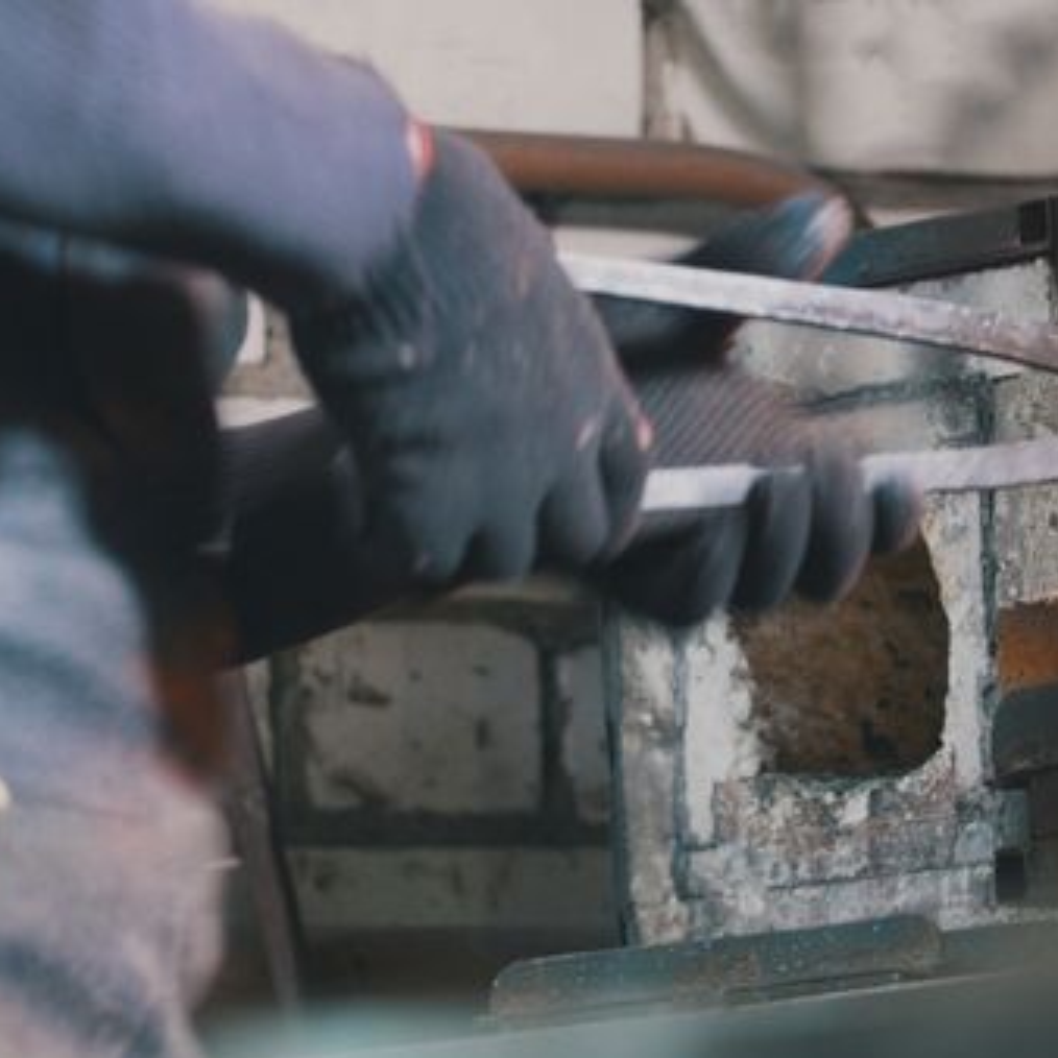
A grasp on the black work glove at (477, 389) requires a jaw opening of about 9.5 cm.
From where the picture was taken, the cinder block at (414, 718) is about 388.3 cm away.
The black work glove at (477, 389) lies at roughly 166.9 cm from the camera.
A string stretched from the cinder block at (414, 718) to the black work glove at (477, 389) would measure 222.6 cm.
